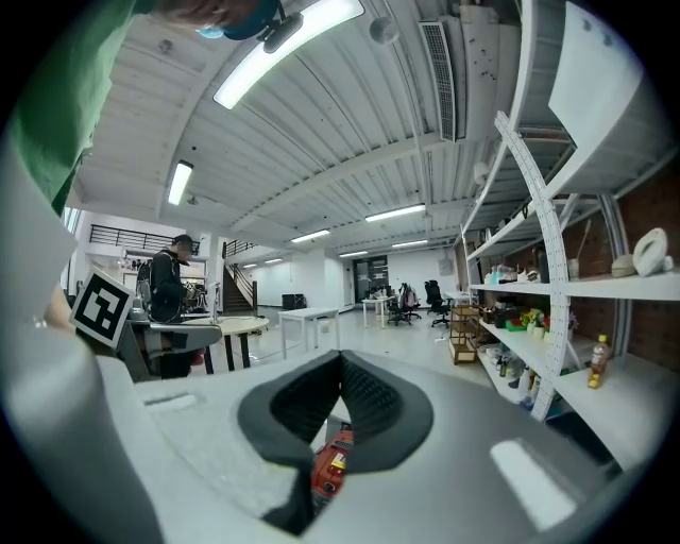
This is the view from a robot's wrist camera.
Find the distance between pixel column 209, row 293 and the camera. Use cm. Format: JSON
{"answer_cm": 310.3}
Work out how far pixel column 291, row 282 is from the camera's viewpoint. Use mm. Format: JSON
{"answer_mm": 5777}
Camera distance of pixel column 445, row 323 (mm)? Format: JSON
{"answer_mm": 3650}
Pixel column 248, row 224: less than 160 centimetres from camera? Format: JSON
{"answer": false}
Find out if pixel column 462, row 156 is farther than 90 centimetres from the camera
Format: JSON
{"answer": true}
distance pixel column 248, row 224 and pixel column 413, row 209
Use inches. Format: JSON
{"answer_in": 145.8}
